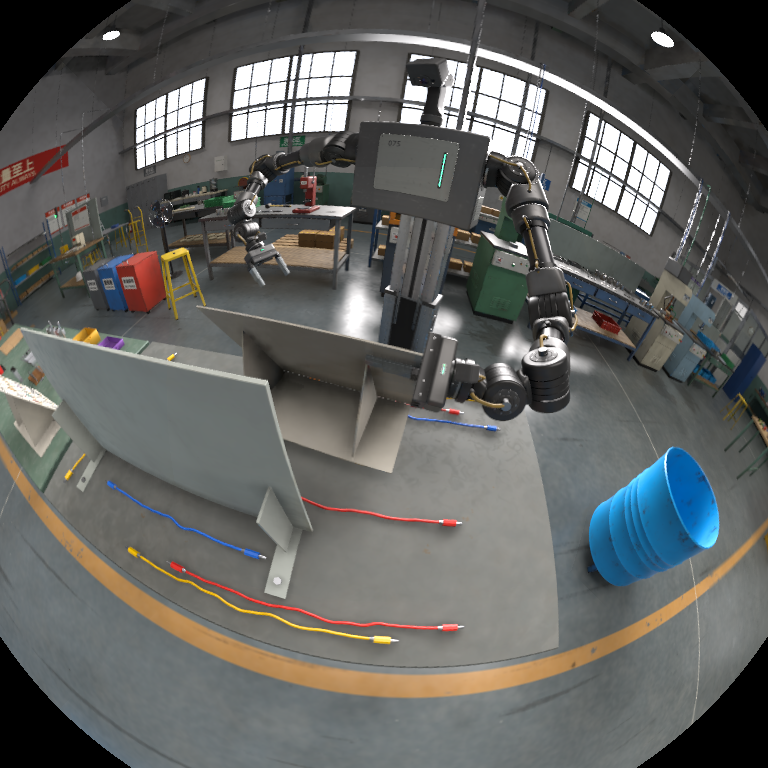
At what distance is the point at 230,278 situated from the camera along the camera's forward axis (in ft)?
9.83

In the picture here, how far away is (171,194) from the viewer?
5.13 metres

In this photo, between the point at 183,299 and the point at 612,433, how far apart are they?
15.454 feet

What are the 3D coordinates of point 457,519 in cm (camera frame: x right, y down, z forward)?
(15.5, 28.5, 52.1)

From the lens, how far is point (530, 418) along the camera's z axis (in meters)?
1.90

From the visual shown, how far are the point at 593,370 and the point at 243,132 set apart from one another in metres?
9.10

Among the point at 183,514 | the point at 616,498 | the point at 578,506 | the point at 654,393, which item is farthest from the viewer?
the point at 654,393

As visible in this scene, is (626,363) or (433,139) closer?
(433,139)

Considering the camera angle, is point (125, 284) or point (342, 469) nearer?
point (342, 469)

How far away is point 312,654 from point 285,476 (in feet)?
1.14

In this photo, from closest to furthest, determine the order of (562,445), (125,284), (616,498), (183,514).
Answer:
1. (183,514)
2. (616,498)
3. (562,445)
4. (125,284)

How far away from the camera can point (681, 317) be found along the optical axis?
2.75m

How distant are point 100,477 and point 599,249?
468.4cm

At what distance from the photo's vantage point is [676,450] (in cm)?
87.7

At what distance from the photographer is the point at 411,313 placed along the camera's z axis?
3.496 feet

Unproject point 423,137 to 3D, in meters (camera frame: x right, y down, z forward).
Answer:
(0.099, -0.617, 0.495)

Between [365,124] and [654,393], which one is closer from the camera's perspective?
[365,124]

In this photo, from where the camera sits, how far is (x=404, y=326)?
1.12 metres

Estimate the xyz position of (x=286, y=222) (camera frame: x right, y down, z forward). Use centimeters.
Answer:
(-101.0, -167.4, 241.2)

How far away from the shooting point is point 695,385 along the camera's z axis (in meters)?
3.12

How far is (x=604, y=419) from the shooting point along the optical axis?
200.3 cm

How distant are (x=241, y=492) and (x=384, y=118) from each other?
24.508ft

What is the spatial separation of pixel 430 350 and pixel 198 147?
9564 millimetres
